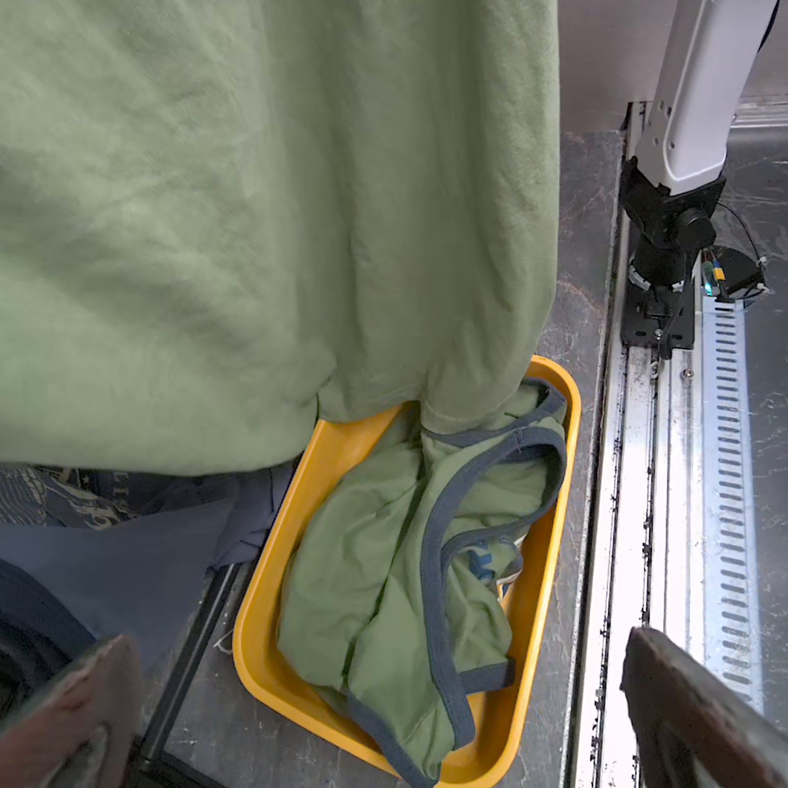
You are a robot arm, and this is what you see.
<question>How far are the tips of the gripper jaws from the yellow tray at x=476, y=766? Tell me briefly.</question>
<answer>approx 35.0 cm</answer>
